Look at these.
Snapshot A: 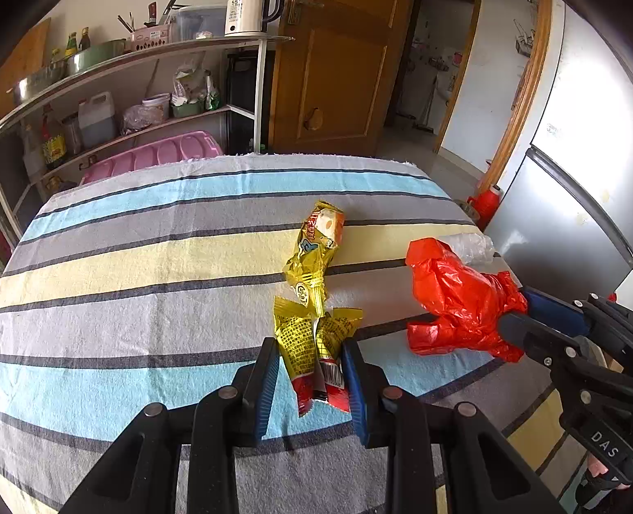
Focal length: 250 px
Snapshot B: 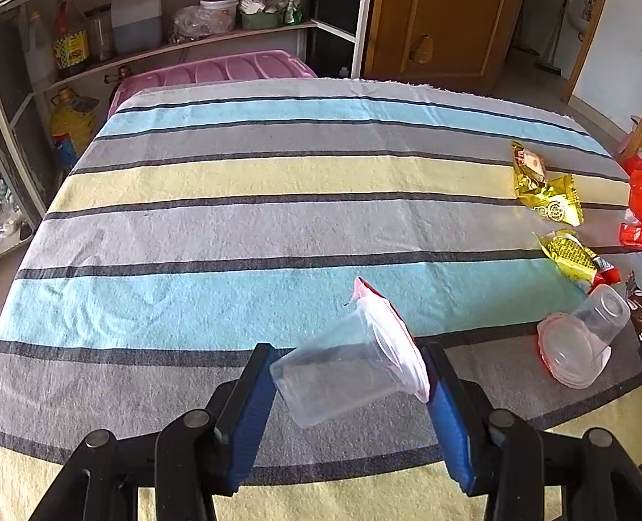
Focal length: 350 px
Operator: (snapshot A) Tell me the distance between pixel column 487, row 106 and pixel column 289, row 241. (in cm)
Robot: About 248.3 cm
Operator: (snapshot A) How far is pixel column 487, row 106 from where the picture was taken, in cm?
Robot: About 156.3 cm
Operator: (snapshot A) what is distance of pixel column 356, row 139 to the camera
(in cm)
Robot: About 137.2 cm
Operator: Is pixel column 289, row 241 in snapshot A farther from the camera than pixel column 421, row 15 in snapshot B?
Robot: No
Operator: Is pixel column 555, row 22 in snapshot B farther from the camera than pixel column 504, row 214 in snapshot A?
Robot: Yes
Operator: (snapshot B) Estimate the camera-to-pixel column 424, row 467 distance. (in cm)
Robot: About 11.6 cm
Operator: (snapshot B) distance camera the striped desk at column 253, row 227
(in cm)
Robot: About 19.6 cm
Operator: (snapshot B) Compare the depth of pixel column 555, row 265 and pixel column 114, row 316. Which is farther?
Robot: Pixel column 555, row 265
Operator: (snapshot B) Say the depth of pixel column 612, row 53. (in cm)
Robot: About 140.7 cm
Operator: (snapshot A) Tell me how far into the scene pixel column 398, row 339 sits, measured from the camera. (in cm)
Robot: About 14.5 cm
